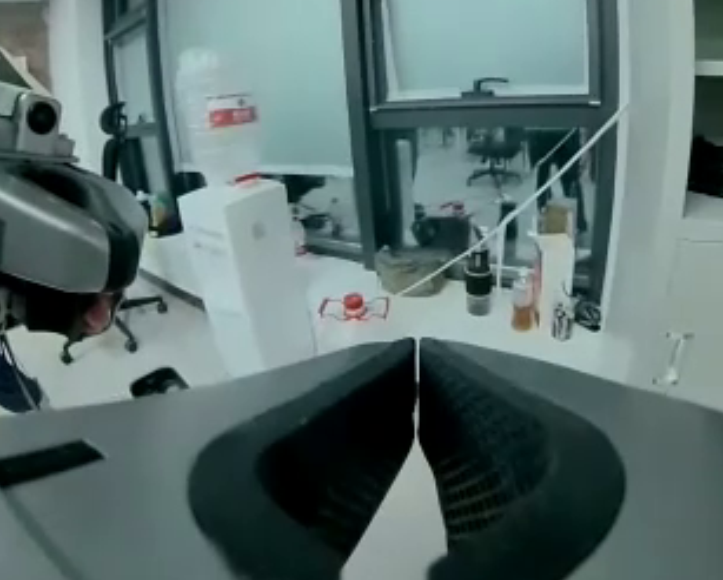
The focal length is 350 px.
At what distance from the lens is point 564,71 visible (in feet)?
2.823

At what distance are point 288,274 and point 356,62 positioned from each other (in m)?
0.855

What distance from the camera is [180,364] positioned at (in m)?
1.767

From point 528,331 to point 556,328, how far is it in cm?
9.1

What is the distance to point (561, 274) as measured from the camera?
37.74 inches

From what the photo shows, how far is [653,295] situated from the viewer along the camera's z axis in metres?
0.416

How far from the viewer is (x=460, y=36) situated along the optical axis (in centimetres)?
98.0

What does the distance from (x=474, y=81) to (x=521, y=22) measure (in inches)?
10.45

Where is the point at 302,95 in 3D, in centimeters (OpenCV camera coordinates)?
(-29.7, -86.1, 145.9)

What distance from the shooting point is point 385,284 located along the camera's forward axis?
4.601 ft

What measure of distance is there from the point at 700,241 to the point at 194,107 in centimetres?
132.6

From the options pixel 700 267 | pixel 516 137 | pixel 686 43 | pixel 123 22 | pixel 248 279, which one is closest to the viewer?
pixel 686 43

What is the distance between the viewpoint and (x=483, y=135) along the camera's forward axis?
1127mm

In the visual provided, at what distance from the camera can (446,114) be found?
1105mm

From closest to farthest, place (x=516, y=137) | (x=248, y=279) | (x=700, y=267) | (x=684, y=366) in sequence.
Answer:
1. (x=700, y=267)
2. (x=684, y=366)
3. (x=516, y=137)
4. (x=248, y=279)

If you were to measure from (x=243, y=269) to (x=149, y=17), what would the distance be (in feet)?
6.563

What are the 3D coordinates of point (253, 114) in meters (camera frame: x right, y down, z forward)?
(-0.397, -0.582, 1.123)

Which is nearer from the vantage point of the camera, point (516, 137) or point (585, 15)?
point (585, 15)

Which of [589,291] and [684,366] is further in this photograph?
[589,291]

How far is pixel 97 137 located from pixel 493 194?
10.430 feet

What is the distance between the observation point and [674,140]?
304mm

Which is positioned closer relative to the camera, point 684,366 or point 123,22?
point 684,366

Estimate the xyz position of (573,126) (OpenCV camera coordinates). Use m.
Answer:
(0.657, -0.478, 0.890)
